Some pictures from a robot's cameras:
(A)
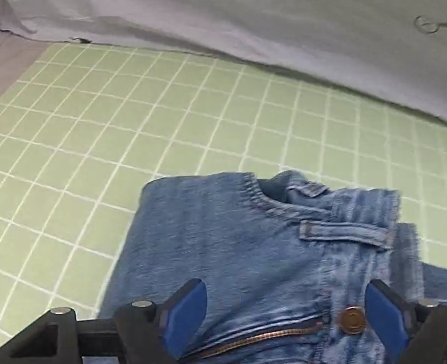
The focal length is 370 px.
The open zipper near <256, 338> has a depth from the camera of 21 cm.
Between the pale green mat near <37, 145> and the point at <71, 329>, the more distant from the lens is the pale green mat near <37, 145>.
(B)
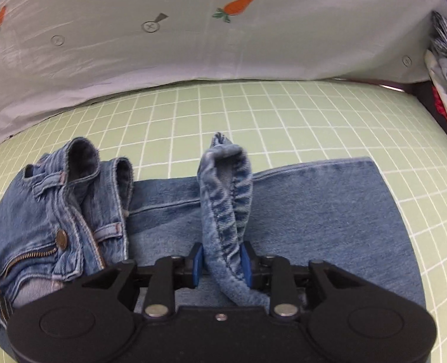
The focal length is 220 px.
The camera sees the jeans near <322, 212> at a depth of 18 cm.
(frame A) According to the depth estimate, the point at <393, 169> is 38 cm from the camera.
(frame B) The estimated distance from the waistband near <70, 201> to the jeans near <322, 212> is 22 cm.
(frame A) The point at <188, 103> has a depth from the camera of 42 cm.
